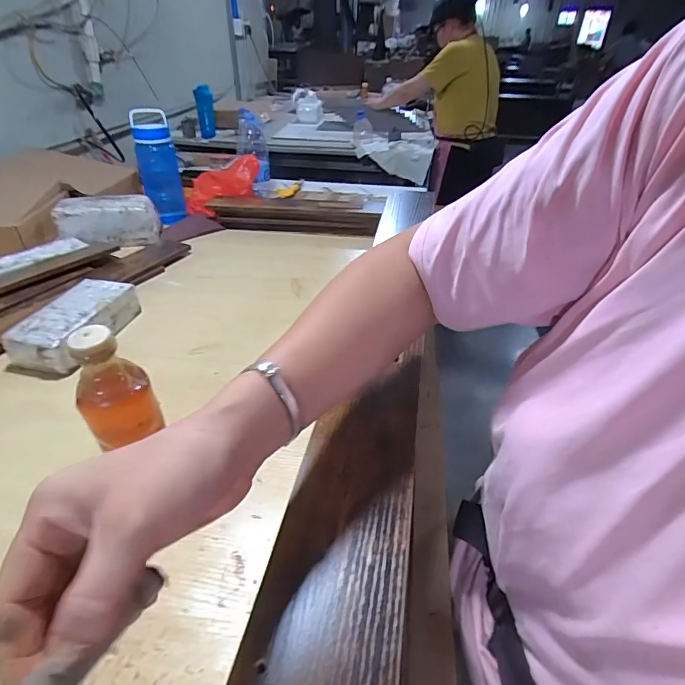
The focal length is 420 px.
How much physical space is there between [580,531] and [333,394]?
15.9 cm

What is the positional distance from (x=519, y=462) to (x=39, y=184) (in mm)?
1533

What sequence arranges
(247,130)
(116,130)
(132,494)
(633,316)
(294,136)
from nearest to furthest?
(132,494)
(633,316)
(247,130)
(116,130)
(294,136)

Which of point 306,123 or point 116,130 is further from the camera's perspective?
point 306,123

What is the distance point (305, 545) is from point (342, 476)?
5.9 centimetres

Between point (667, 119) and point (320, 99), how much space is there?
2.637 m

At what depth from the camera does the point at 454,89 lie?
1955 millimetres

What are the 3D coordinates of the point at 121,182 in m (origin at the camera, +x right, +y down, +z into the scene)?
(-0.712, -0.514, 1.357)

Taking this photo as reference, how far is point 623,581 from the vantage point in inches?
7.75

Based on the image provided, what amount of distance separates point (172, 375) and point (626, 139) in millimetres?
651

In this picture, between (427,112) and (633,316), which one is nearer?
(633,316)

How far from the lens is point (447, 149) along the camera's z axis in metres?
1.936

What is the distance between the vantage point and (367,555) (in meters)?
0.269

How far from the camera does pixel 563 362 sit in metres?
0.243

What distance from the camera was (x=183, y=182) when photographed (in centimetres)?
132.0

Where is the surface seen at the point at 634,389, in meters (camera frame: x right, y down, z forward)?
(0.136, 0.022, 0.196)

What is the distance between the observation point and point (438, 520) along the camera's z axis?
465 mm

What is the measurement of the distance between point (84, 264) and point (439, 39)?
205.1 centimetres

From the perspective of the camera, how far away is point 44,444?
536mm

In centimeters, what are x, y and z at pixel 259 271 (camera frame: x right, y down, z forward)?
(-18.8, -16.1, 95.8)

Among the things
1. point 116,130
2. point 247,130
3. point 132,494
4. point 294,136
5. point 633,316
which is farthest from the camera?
point 294,136

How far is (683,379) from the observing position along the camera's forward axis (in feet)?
0.587

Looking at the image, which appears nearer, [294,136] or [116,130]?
[116,130]
